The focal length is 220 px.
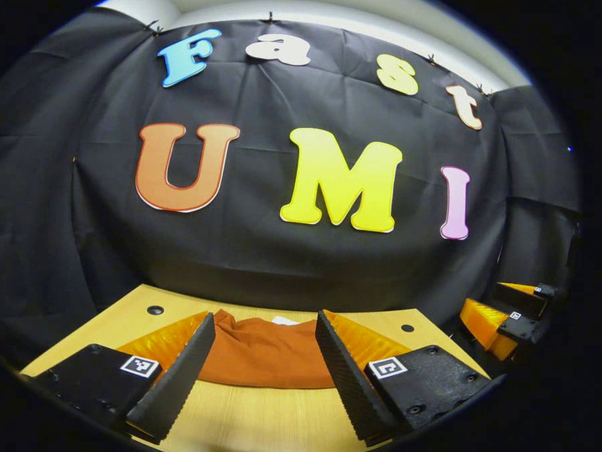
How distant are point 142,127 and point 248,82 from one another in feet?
1.09

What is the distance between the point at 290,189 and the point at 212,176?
0.636ft

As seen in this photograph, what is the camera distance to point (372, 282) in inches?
22.73

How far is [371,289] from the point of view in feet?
1.91

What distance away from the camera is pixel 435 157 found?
0.58 meters

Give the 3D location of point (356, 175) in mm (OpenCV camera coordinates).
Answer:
(145, -144, 521)

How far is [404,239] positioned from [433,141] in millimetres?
397

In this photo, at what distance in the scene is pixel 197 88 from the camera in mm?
431

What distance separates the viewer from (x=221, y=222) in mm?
485

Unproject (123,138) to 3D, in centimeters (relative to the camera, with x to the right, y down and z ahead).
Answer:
(-49.4, -29.3, 40.2)

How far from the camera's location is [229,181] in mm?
479

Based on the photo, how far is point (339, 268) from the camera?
55.0 cm

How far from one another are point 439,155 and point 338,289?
23.40 inches

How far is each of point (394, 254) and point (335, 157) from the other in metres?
0.35

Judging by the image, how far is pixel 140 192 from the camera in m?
0.43

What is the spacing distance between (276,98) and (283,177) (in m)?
0.26

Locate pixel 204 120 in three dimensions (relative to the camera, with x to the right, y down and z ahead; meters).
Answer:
(-0.240, -0.315, 0.450)

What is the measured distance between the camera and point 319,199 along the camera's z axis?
20.44 inches
